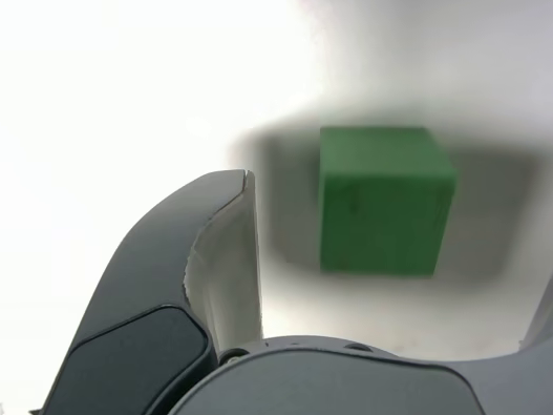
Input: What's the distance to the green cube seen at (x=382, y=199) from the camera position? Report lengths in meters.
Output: The camera is 0.127 metres from the green cube seen at (x=382, y=199).
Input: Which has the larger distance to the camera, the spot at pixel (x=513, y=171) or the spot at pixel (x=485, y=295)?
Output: The spot at pixel (x=485, y=295) lies farther out.
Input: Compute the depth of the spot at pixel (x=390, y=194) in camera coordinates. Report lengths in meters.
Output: 0.126 metres, roughly.
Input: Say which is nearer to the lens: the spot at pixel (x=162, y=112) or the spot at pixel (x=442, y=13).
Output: The spot at pixel (x=442, y=13).
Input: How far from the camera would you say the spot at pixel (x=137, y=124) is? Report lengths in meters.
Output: Looks like 0.164 metres.
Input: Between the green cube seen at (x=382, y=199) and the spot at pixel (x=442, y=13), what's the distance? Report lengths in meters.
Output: It's about 0.066 metres.
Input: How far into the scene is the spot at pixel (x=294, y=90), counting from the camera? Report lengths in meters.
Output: Around 0.154 metres.
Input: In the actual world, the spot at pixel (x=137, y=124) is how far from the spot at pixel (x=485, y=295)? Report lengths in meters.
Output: Approximately 0.177 metres.
